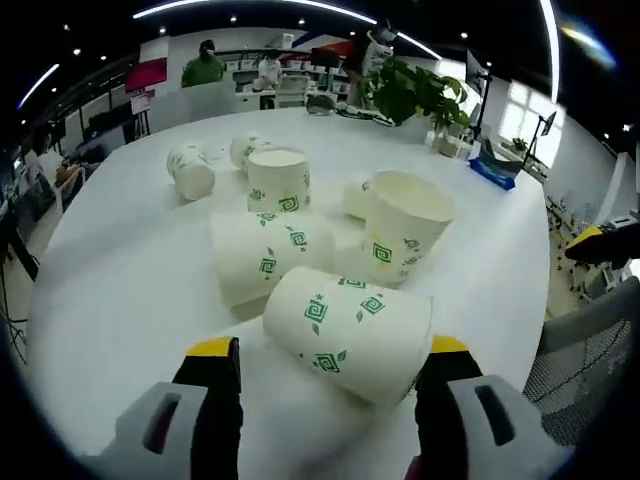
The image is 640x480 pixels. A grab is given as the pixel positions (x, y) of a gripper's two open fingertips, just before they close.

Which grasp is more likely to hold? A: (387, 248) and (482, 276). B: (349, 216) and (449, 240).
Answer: B

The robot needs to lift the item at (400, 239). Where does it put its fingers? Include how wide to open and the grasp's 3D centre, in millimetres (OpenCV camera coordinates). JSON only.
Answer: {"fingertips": [[353, 205], [448, 246]], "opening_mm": 90, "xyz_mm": [64, -12, 169]}

